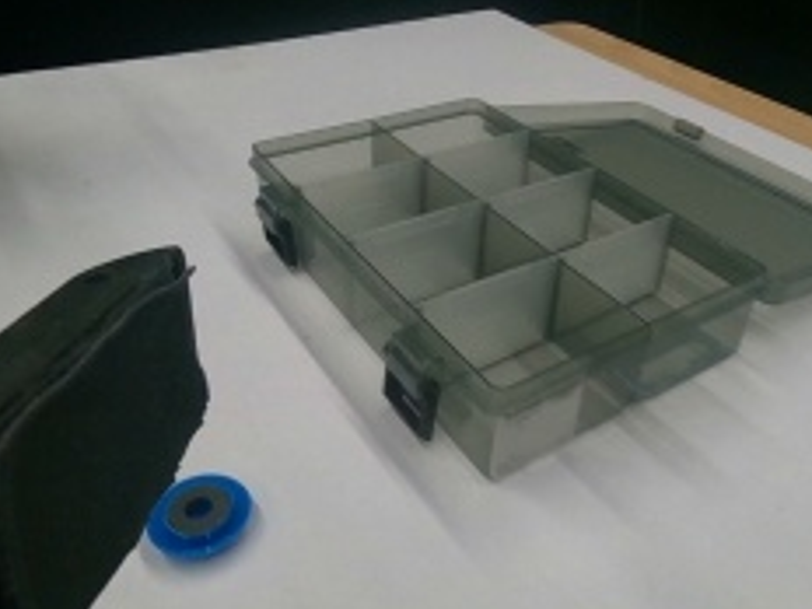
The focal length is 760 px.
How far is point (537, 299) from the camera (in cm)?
29.1
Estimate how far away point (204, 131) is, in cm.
46.6
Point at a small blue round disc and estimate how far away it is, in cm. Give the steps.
Pixel: (204, 509)
Endpoints: (199, 477), (199, 558)
Span in pixels = 558 - 477 = 81 px
Real span: about 2.4 cm
Distance = focal length * real span / span in pixels = 760 * 2.4 / 81 = 22.5 cm
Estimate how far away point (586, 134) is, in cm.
45.1
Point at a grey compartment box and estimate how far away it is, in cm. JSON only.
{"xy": [467, 208], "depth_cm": 31.6}
